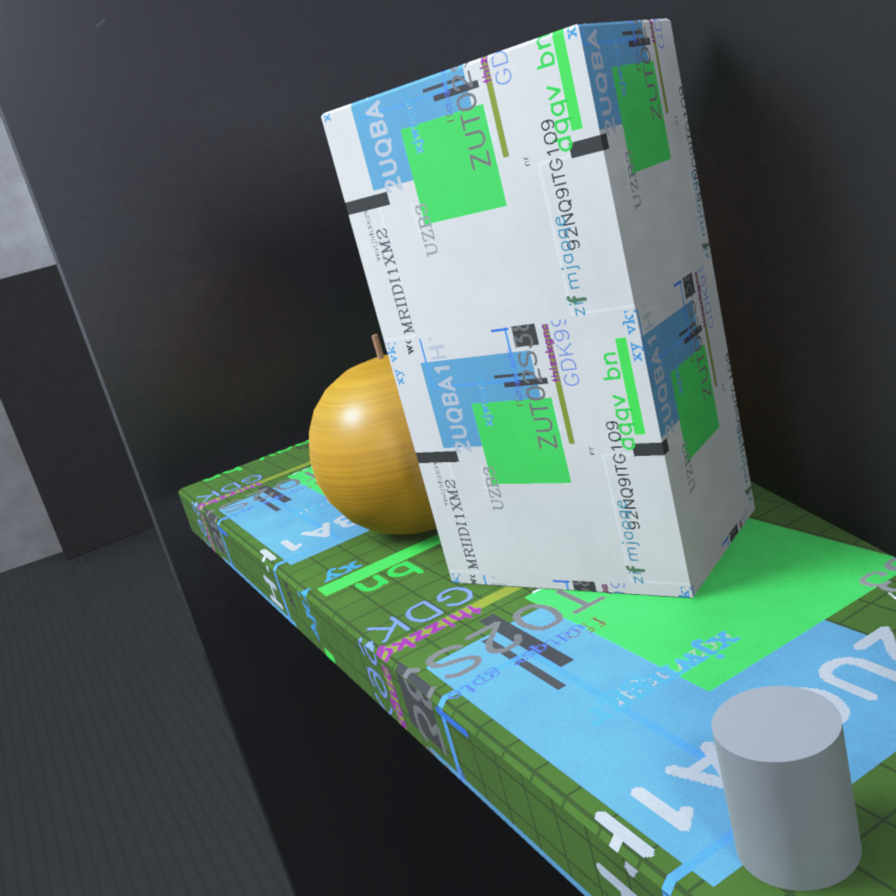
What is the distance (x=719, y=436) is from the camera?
0.998 feet

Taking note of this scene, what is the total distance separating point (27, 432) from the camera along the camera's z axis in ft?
10.286

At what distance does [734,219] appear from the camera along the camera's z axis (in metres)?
0.308

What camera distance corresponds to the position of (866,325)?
0.835 ft

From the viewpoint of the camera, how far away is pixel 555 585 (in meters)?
0.310

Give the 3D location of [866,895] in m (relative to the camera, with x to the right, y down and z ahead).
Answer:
(0.076, 0.081, 0.167)

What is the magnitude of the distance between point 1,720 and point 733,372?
7.464 feet

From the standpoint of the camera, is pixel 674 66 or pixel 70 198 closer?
pixel 674 66

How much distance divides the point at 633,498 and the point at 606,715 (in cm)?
7.0

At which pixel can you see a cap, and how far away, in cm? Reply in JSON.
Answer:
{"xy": [788, 787], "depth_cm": 16.4}

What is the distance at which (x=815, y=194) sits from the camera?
25.9cm

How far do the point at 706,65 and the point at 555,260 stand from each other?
3.61 inches

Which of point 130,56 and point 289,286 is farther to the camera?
point 289,286

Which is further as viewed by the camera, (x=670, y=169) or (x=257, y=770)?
(x=257, y=770)

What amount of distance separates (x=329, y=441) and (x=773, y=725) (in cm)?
22.7

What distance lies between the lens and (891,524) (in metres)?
0.272

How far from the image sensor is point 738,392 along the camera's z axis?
343 mm

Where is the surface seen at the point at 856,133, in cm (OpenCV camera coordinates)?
(10.4, -8.0, 23.5)
